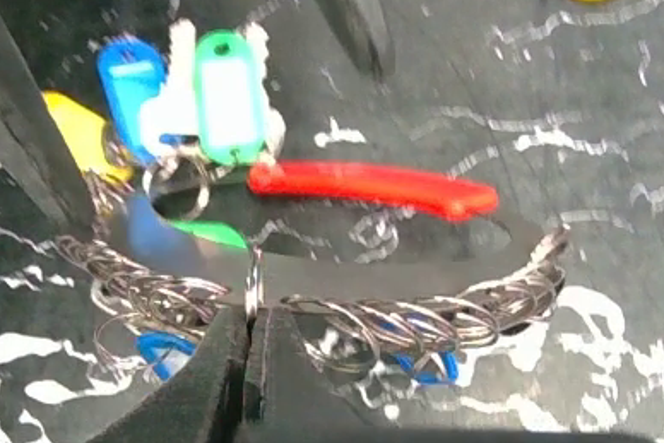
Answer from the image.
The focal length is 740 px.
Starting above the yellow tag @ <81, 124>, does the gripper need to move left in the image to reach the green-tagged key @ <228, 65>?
no

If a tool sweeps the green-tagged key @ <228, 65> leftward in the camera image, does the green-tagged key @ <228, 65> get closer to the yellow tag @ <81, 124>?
yes

